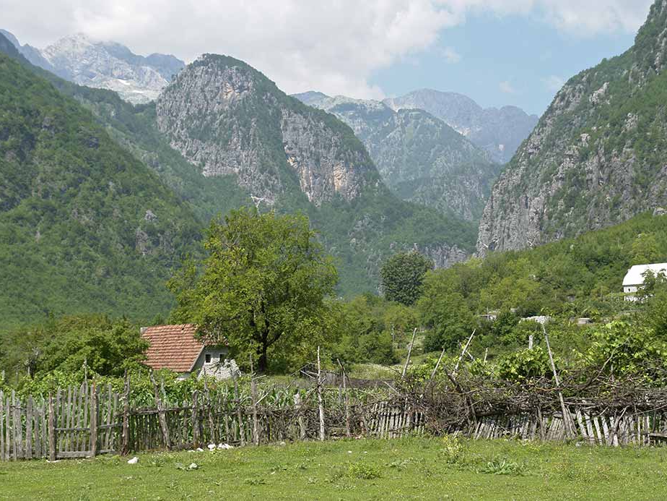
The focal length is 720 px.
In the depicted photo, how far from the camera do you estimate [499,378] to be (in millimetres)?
22903

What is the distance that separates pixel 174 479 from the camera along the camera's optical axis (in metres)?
15.8

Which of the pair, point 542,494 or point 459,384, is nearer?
point 542,494

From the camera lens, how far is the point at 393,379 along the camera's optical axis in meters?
25.6

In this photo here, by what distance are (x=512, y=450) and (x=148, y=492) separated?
396 inches

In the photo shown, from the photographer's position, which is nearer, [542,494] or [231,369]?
[542,494]

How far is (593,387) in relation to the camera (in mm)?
21179

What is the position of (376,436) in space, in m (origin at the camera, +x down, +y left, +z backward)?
(6.15, -1.42, -23.85)

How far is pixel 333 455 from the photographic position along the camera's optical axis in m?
19.9

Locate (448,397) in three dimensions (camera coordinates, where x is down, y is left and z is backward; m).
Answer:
(4.69, -3.66, -22.85)

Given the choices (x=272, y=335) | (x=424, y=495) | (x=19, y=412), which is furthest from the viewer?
(x=272, y=335)

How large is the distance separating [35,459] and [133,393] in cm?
397

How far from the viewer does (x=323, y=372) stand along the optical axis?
25169 mm

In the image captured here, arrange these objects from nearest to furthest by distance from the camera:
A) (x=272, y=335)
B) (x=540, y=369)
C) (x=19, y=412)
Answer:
(x=19, y=412) < (x=540, y=369) < (x=272, y=335)

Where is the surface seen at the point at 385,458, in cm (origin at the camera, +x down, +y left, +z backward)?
(548, -138, -1894)

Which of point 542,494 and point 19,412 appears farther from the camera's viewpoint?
point 19,412

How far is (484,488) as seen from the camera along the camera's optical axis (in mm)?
14490

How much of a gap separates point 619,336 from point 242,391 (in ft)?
40.6

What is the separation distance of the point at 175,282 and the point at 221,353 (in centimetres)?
596

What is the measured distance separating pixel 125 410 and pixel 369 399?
8.03 m

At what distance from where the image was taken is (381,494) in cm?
1391

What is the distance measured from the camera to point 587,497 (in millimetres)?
13444

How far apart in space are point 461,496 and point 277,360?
29963 mm
